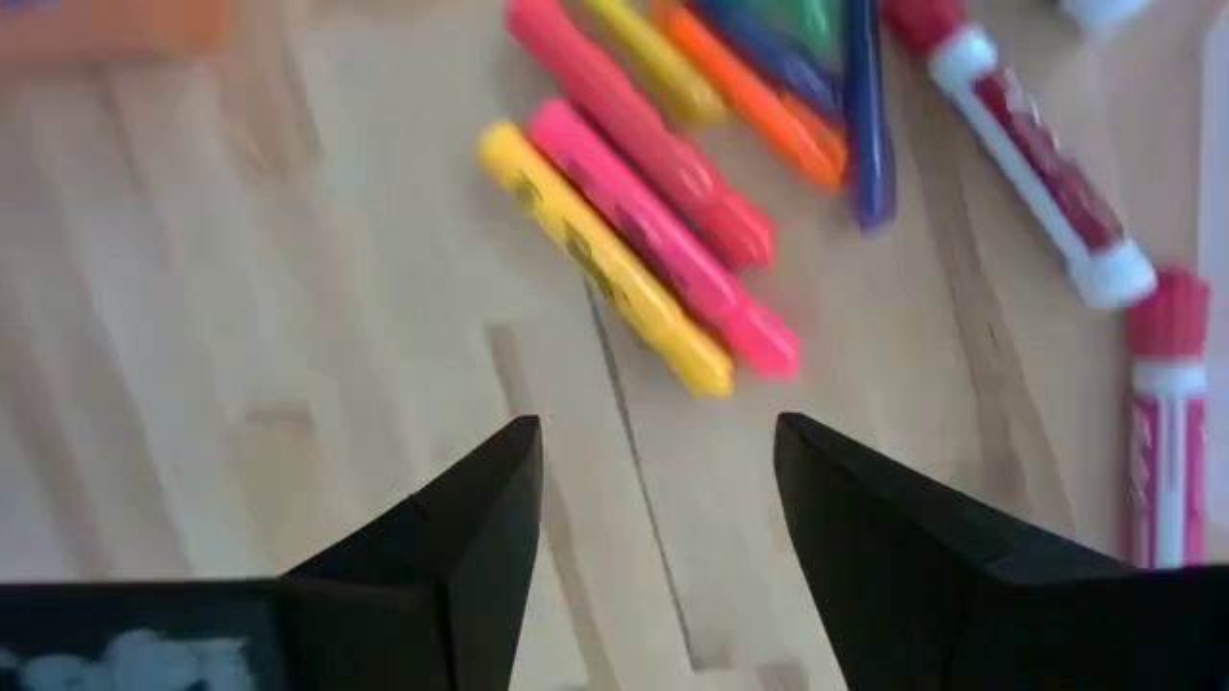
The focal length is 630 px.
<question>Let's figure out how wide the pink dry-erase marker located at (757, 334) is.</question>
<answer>Looks like 0.7 inches.</answer>
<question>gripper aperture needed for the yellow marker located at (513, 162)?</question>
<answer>Just about 0.6 inches.</answer>
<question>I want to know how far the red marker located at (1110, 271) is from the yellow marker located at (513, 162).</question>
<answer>roughly 7.5 inches</answer>
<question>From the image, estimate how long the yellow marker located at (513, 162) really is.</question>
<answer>Maybe 4.9 inches.</answer>
